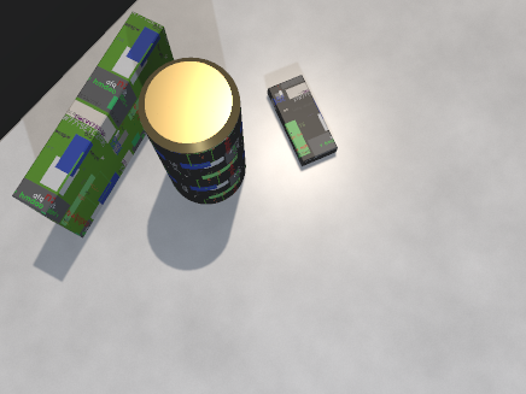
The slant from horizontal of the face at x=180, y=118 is 0°.
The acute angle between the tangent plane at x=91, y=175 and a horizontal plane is 90°.
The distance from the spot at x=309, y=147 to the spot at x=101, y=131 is 144 millimeters.
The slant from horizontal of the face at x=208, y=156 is 90°.
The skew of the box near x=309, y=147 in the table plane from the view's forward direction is 24°.
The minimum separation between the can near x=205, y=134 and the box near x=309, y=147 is 34 millimeters.
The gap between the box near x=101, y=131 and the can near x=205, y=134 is 25 millimeters.
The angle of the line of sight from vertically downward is 12°.
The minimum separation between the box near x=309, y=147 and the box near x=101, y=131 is 65 millimeters.
